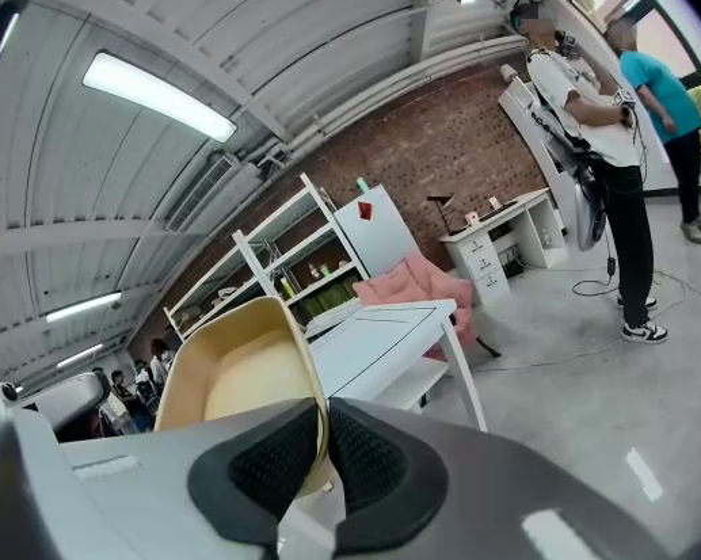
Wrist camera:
Along the viewing direction, how far away is the spot at pixel (274, 134)?
Maybe 2.25 metres.
How far back from the lens is the spot at pixel (464, 369)?
Somewhere near 0.63 metres.
If I'm looking through this camera, how far away is the spot at pixel (456, 156)?
It's about 2.34 metres away.
I'd like the distance from the camera to the spot at pixel (343, 255).
Somewhere near 2.70 metres.
State how much farther from the camera the spot at pixel (467, 170) is than the spot at pixel (502, 313).
0.65 metres more distance.
How much is the distance from the spot at pixel (456, 156) to the spot at pixel (502, 313)?
It's about 1.98 metres.
What is the depth value of the spot at pixel (365, 137)?
Looks like 2.45 metres.
